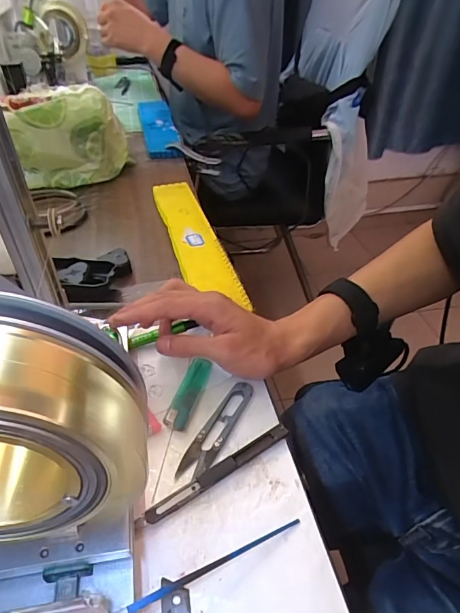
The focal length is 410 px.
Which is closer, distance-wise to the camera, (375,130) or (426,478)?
(426,478)

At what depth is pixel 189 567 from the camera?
252mm

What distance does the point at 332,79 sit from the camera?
1.039 metres

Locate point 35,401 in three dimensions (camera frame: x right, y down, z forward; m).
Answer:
(-0.071, 0.035, 0.144)

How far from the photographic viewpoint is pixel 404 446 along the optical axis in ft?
1.385

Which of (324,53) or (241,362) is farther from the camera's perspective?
(324,53)

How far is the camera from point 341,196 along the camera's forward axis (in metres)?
1.165

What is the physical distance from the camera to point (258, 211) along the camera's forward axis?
1132mm

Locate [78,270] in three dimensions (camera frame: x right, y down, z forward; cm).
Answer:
(-17.7, -4.0, 47.8)

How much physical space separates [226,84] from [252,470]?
81.5cm

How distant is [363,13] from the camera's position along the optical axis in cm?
94.1

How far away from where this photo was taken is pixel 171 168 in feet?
2.583

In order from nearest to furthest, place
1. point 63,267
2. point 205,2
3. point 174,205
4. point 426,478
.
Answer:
point 426,478
point 63,267
point 174,205
point 205,2

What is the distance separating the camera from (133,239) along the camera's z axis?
0.598 metres

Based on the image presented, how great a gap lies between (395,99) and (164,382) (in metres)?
1.584

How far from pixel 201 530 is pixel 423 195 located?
197.4cm

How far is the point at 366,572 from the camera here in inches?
16.16

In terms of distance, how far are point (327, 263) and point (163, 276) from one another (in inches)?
58.12

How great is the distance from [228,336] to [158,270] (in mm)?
223

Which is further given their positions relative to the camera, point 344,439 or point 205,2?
point 205,2

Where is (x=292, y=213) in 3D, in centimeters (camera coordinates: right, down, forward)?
(16.5, -24.1, 114.9)

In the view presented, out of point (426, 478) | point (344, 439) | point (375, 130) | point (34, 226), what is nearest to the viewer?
point (34, 226)

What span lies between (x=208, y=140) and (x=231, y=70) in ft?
0.498
